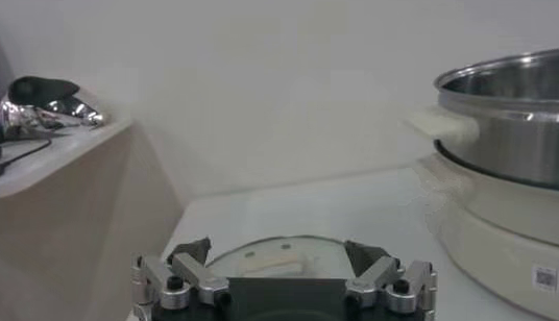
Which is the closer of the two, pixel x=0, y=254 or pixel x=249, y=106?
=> Pixel x=249, y=106
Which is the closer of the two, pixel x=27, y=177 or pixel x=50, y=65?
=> Pixel x=27, y=177
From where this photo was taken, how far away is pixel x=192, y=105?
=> About 0.688 m
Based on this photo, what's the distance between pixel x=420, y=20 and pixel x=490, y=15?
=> About 0.120 m
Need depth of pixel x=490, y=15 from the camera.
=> About 0.620 m
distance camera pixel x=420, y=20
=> About 0.627 m
